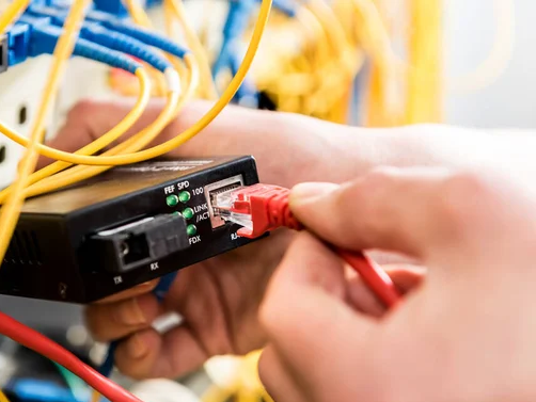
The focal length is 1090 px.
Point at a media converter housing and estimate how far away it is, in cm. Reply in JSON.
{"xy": [104, 230], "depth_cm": 31.4}
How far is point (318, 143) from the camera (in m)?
0.432
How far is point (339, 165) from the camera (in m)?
0.431
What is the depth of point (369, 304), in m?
0.287
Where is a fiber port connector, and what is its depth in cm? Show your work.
Location: (141, 242)
Endpoints: (97, 253), (186, 229)
Size in the image = √((186 − 97)² + (253 − 229)²) = 92 px
Actual size ≈ 2.6 cm
Depth = focal length × actual size / size in the image = 1090 × 2.6 / 92 = 30.8 cm
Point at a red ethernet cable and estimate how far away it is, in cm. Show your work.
Location: (278, 213)
Endpoints: (224, 192), (399, 294)
Size in the image = √((399 − 224)² + (294 − 192)²) = 203 px
Actual size ≈ 5.9 cm
Depth = focal length × actual size / size in the image = 1090 × 5.9 / 203 = 31.7 cm
